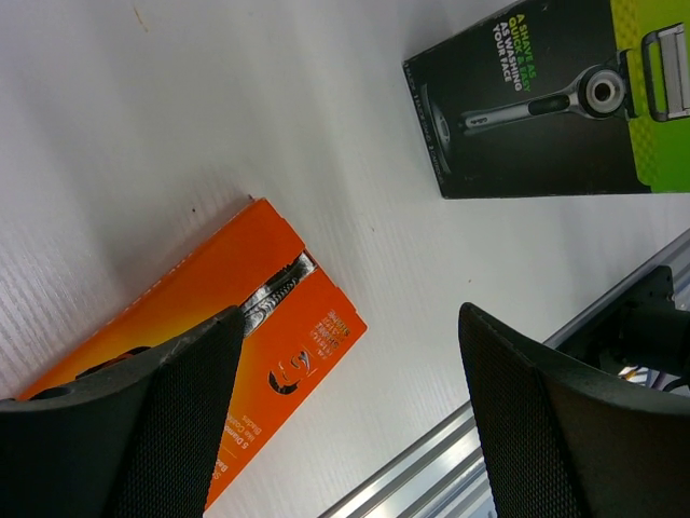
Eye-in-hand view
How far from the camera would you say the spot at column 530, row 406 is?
roughly 8.8 centimetres

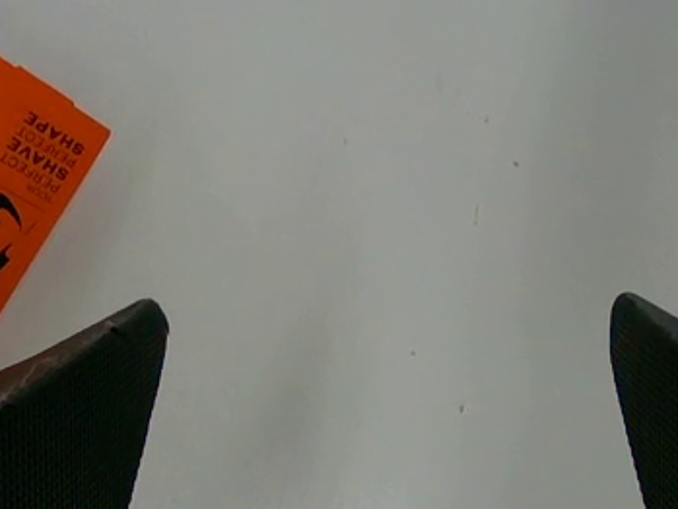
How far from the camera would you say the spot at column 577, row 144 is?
roughly 44.8 centimetres

